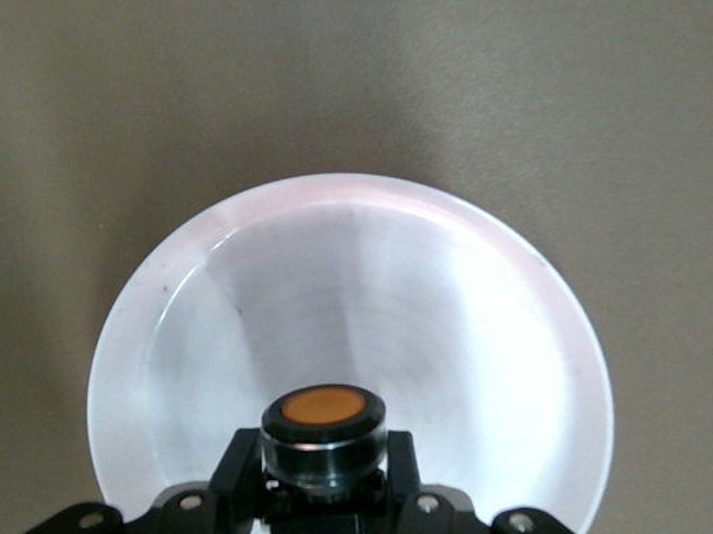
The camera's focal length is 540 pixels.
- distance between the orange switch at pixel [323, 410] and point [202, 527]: 4.4 centimetres
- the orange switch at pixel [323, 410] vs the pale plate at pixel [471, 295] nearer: the orange switch
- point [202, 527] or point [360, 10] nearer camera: point [202, 527]
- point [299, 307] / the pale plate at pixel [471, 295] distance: 6.1 centimetres
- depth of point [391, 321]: 19.1 centimetres
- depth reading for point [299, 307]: 19.2 centimetres
